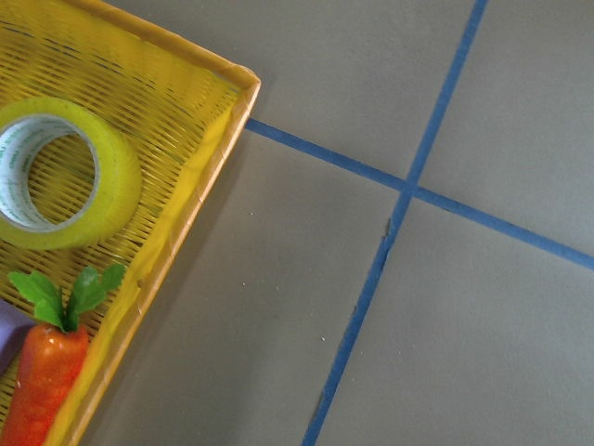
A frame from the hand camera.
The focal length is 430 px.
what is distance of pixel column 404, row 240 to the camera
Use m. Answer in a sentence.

The photo places pixel column 404, row 240 at a depth of 0.352 metres.

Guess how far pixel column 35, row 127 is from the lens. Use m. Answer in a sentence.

Pixel column 35, row 127 has a depth from the camera of 0.317 metres.

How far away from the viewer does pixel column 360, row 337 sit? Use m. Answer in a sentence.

From where the picture was taken, pixel column 360, row 337 is about 0.346 metres away.

